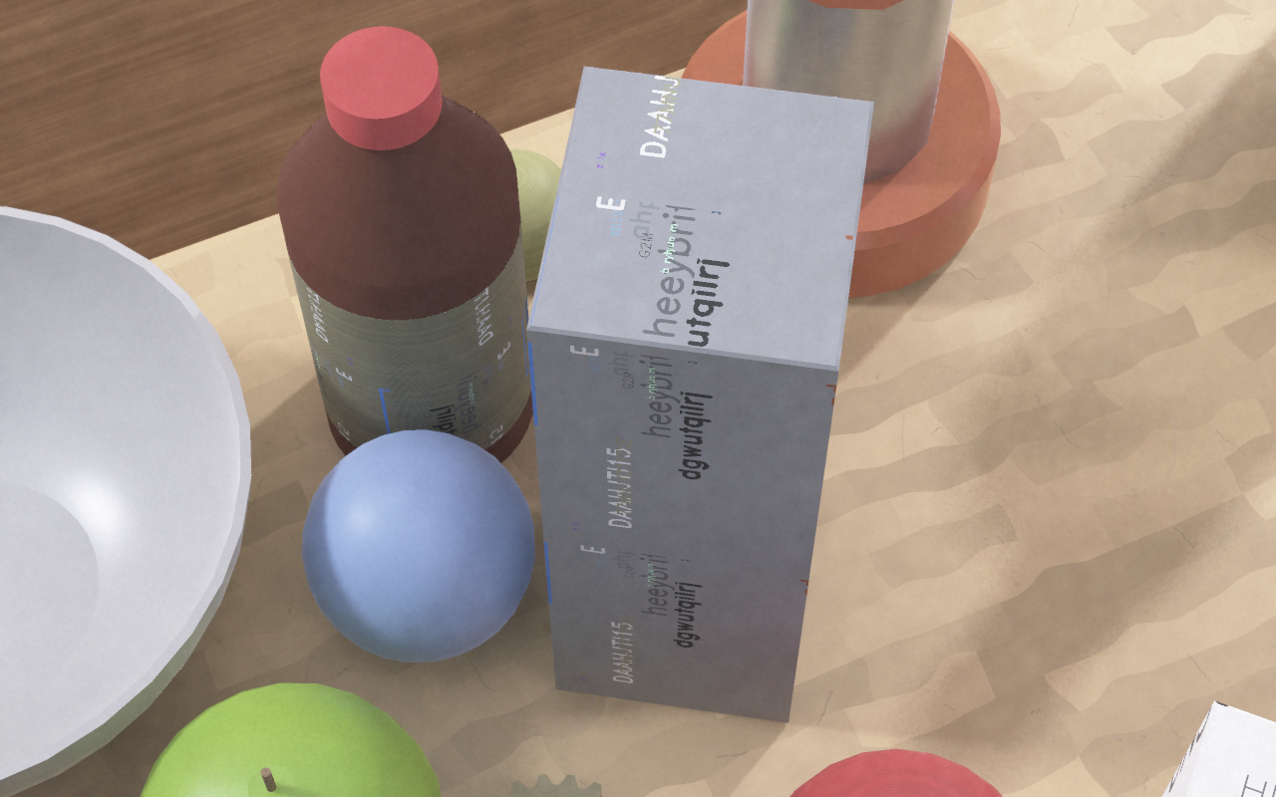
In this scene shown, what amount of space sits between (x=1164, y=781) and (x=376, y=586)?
23.2cm

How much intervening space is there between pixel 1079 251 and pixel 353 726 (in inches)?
11.85

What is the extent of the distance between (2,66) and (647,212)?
0.691m

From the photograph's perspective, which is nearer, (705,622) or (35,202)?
(705,622)

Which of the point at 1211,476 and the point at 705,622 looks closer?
the point at 705,622

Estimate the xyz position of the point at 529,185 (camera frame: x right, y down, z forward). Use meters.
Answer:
(-0.034, -0.066, 0.703)

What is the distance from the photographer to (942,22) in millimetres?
665

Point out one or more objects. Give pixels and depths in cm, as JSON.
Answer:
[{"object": "bottle", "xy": [408, 252], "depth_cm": 59.5}]

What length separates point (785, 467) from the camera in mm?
527

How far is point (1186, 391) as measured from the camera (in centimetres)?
71.3

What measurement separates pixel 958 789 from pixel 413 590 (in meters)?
0.156

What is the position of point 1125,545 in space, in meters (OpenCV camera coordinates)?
(0.148, 0.045, 0.685)

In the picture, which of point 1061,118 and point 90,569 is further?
point 1061,118

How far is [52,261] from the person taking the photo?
2.200 ft

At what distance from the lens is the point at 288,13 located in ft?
3.834

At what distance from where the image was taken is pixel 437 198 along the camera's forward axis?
591 millimetres

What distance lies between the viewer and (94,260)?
66.3 cm

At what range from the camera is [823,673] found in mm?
664
